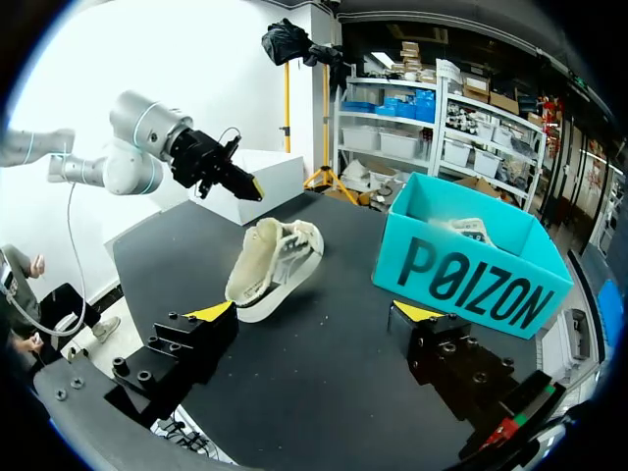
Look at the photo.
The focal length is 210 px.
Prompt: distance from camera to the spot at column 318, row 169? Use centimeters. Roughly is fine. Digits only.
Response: 244

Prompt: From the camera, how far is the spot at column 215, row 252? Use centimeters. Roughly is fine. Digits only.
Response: 46

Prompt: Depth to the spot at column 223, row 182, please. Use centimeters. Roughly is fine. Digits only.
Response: 33

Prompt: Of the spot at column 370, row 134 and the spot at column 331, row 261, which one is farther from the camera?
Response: spot at column 370, row 134

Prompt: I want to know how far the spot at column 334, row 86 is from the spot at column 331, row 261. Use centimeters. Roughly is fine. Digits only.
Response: 204

